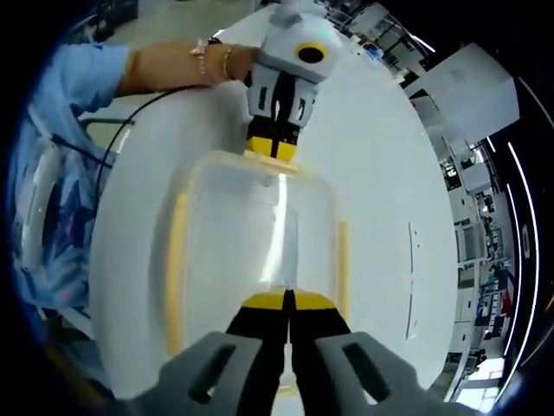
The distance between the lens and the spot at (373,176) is 34.9 centimeters.
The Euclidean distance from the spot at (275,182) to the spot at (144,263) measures 18.9 centimeters.
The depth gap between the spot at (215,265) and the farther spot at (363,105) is 27.5 centimeters.
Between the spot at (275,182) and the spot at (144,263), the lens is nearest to the spot at (144,263).
